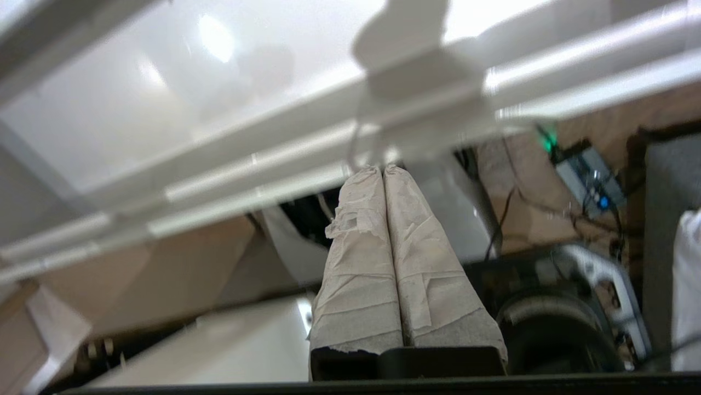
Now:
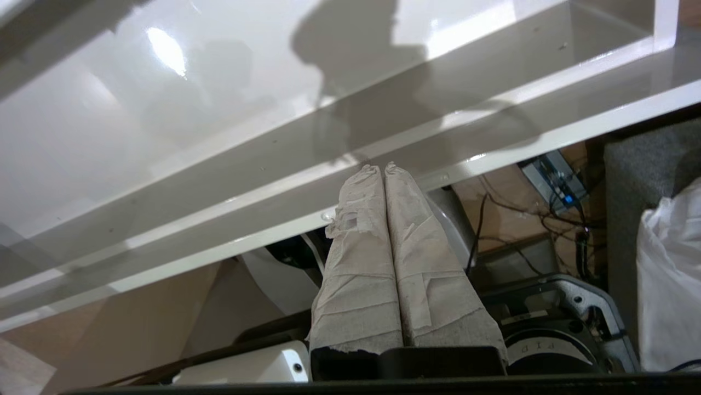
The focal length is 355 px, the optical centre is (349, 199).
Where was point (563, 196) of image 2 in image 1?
[598, 199]
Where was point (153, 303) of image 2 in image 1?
[183, 271]
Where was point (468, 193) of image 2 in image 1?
[497, 189]
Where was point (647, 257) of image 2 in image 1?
[684, 263]
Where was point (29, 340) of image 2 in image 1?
[74, 298]
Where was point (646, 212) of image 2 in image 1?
[686, 214]
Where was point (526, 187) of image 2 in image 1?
[559, 187]
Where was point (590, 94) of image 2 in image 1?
[616, 59]
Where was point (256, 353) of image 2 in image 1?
[272, 303]
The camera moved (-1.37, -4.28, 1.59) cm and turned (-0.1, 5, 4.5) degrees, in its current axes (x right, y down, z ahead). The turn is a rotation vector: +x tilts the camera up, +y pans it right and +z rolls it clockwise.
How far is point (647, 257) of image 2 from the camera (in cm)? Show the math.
Match in image 1: (684, 263)
Lens distortion: too large to triangulate
Depth ≈ 68.8 cm
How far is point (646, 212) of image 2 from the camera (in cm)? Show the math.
Match in image 1: (686, 214)
Lens distortion: small
Corrected for the turn = (686, 214) rotated by (0.1, -5, -4.5) degrees = (632, 189)
Disparity in y = 189 - 212 = -23 px
Pixels from centre = 189 - 199 = -10 px
Depth = (focal length × move down - pixels from centre × move ahead) / disparity = (355 × (-4.28) - (-10) × 1.59) / (-23) = (-1519.4 - (-15.9)) / (-23) = -1503.5 / (-23) = 65.4 cm
